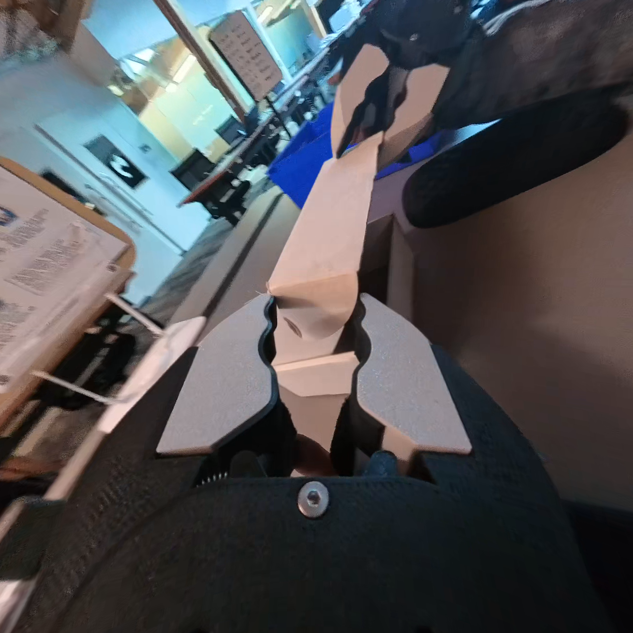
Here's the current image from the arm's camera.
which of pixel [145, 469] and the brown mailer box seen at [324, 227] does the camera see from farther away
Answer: the brown mailer box seen at [324, 227]
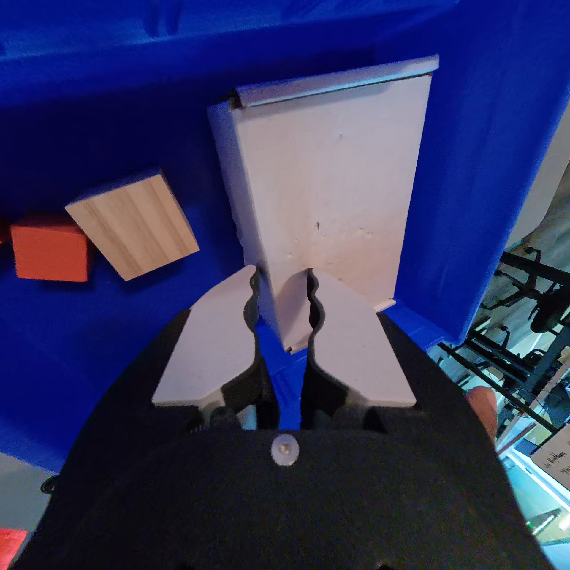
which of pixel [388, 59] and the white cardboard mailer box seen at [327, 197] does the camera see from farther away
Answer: pixel [388, 59]
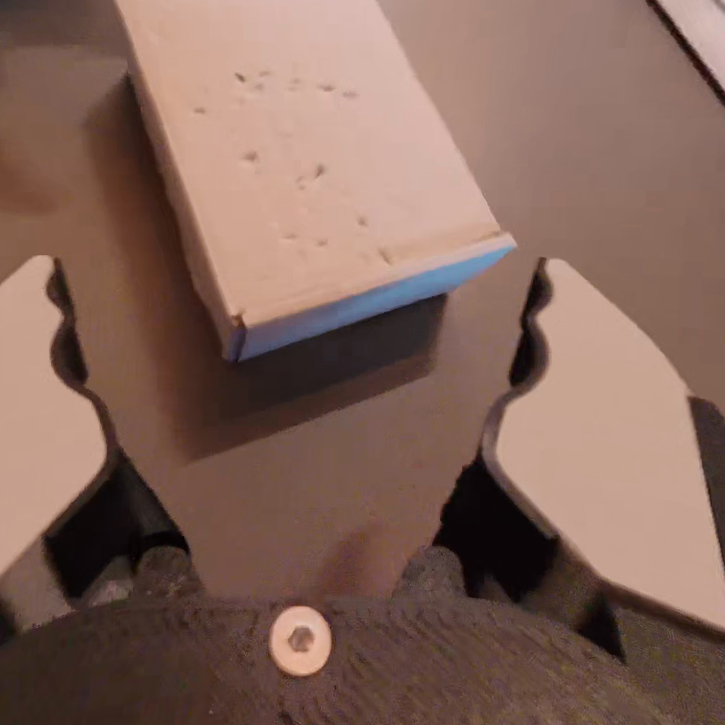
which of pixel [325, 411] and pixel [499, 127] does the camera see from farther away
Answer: pixel [499, 127]
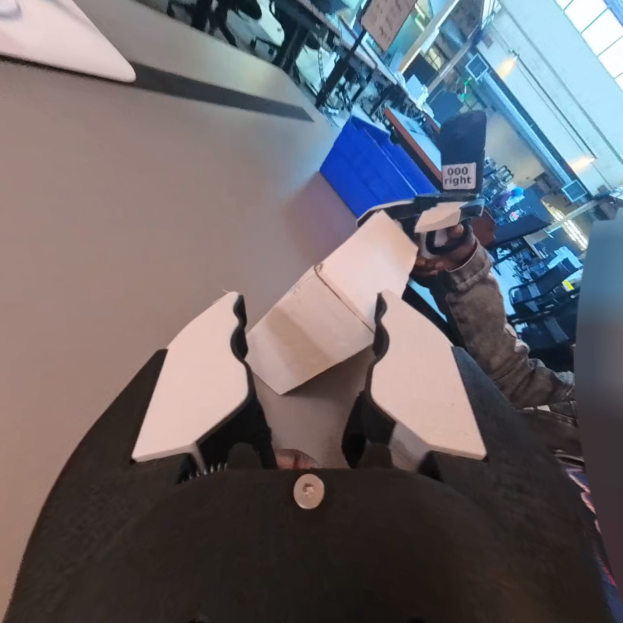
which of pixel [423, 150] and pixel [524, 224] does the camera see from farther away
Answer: pixel [524, 224]
